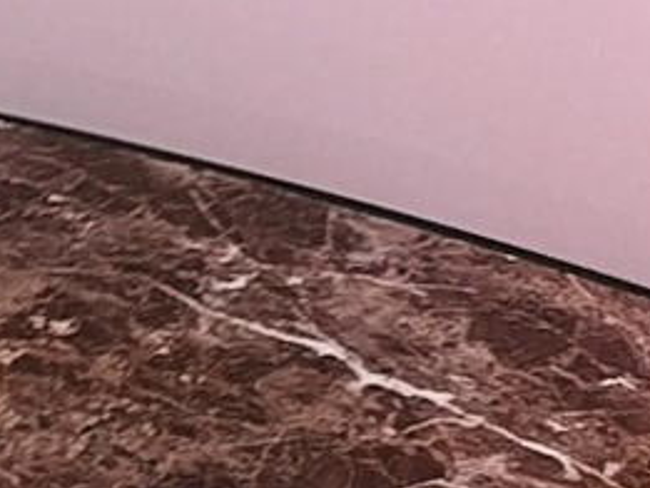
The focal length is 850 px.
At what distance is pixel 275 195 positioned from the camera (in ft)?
1.904

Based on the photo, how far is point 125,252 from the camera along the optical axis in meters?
0.506

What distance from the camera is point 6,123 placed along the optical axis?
0.576 meters

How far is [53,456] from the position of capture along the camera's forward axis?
1.273ft

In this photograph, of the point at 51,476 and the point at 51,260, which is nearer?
the point at 51,476

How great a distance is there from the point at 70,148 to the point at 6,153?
0.148 ft

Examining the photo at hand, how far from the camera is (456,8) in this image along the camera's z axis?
0.526m

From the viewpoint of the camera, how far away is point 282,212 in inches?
22.39

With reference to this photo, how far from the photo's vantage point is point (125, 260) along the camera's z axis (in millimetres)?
501

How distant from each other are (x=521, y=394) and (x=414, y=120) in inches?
7.81

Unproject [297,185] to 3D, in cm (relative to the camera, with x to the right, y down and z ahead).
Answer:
(-2.0, -4.3, 62.6)

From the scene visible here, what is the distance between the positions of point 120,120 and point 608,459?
404 millimetres

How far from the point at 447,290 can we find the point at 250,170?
172 millimetres

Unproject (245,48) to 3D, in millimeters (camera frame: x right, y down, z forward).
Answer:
(-50, -130, 559)

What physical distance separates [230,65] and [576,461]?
33.6cm

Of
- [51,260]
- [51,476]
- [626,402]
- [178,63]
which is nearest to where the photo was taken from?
[51,476]

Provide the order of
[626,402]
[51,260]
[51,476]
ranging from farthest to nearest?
[626,402]
[51,260]
[51,476]

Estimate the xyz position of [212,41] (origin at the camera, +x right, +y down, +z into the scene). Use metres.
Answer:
(-0.072, -0.136, 0.558)

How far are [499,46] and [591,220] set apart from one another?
15.4 centimetres

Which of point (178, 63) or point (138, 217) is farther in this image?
point (178, 63)

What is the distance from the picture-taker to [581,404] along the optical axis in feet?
1.662

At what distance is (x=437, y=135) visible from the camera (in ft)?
1.923

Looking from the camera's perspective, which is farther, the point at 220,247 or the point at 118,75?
the point at 118,75
